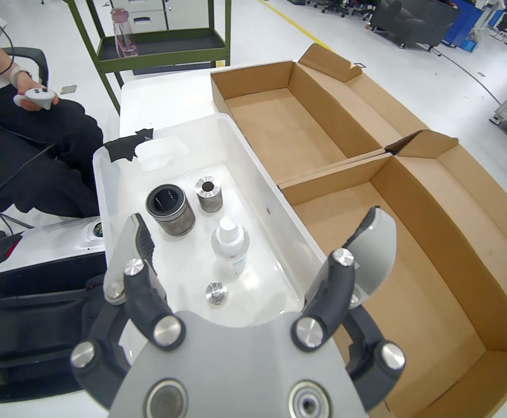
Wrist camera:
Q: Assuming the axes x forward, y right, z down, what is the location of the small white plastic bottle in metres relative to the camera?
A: (0.171, -0.015, 0.040)
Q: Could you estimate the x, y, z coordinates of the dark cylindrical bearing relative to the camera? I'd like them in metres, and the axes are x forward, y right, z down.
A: (0.233, -0.094, 0.017)
